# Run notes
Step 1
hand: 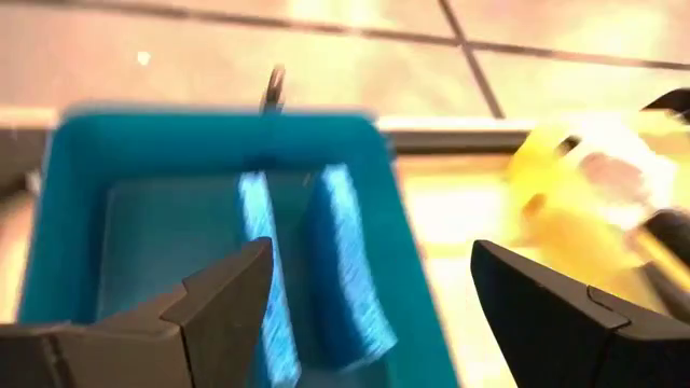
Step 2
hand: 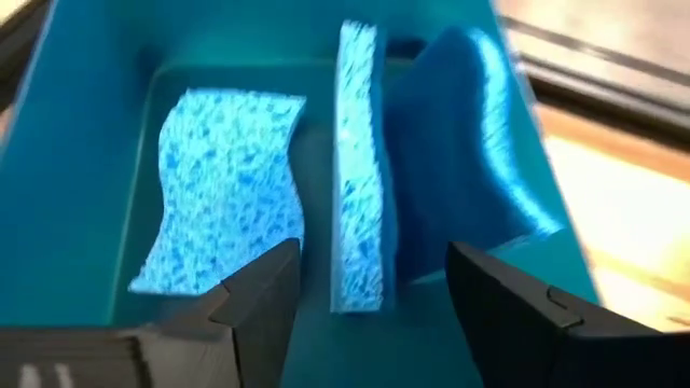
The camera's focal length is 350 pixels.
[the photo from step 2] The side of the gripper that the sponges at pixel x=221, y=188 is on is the left.
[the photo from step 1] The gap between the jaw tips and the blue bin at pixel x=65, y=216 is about 6.7 inches.
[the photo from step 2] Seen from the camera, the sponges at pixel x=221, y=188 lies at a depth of 6.4 inches.
